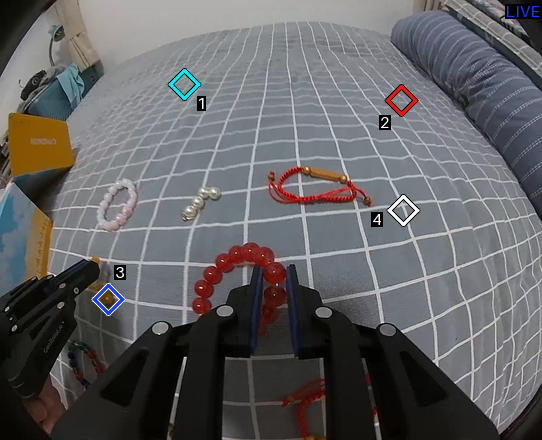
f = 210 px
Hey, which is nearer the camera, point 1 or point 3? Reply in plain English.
Comparing how far point 1 and point 3 are from the camera, the nearer is point 3.

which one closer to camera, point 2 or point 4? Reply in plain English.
When point 2 and point 4 are compared by distance to the camera, the closer is point 4.

